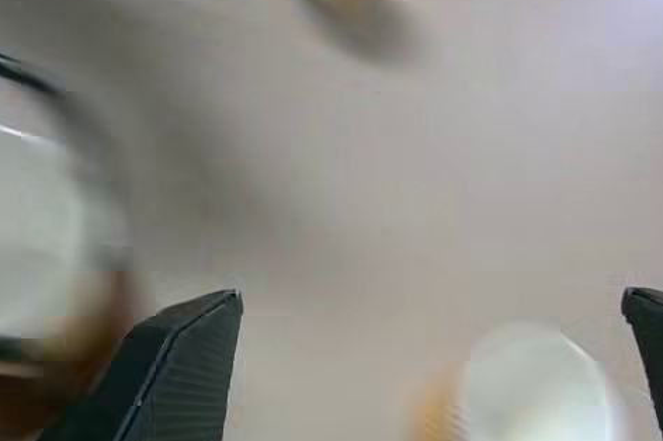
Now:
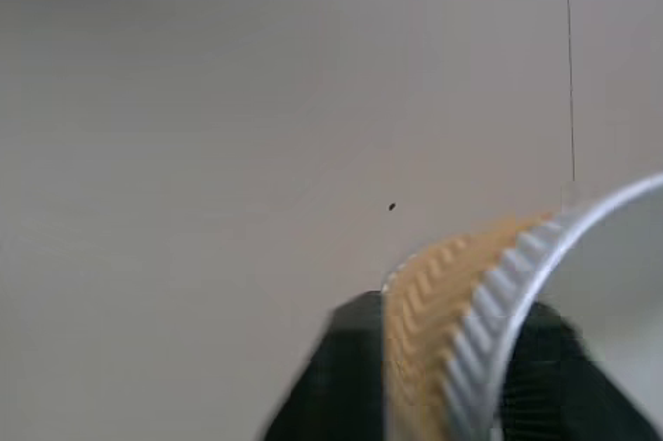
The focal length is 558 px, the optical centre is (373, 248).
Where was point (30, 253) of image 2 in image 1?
[248, 381]
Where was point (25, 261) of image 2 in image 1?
[245, 385]
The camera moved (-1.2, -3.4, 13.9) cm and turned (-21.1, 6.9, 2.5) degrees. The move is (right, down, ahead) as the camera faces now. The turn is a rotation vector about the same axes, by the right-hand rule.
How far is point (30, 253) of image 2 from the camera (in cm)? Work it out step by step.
Match in image 1: (248, 381)
Lens distortion: small
With the camera's turn undone = (248, 381) rotated by (21.1, -6.9, -2.5) degrees = (179, 180)
Parallax in x = 179 - 30 = 149 px
Pixels from centre = 179 - 373 = -194 px
Depth = (focal length * move right - pixels from centre * move ahead) / parallax = (558 * (-1.2) - (-194) * 13.9) / 149 = (-669.6 - (-2696.6)) / 149 = 2027 / 149 = 13.6 cm
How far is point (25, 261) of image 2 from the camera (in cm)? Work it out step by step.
Match in image 1: (245, 385)
Lens distortion: small
With the camera's turn undone = (245, 385) rotated by (21.1, -6.9, -2.5) degrees = (177, 184)
Parallax in x = 177 - 25 = 152 px
Pixels from centre = 177 - 373 = -196 px
Depth = (focal length * move right - pixels from centre * move ahead) / parallax = (558 * (-1.2) - (-196) * 13.9) / 152 = (-669.6 - (-2724.4)) / 152 = 2054.8 / 152 = 13.5 cm
